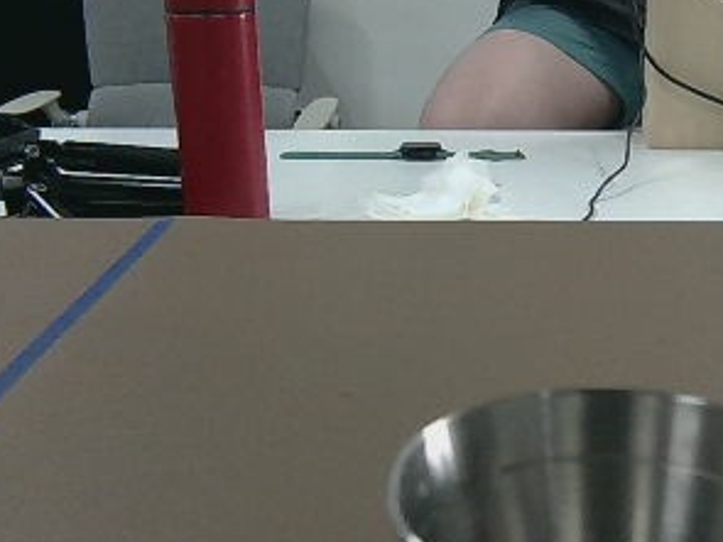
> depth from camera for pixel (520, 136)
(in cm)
130.5 centimeters
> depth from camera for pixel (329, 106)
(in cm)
210.5 centimeters
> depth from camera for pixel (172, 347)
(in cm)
50.2 centimeters
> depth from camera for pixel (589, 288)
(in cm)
54.4 centimeters
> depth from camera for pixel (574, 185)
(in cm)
109.8 centimeters
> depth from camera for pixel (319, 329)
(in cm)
51.1 centimeters
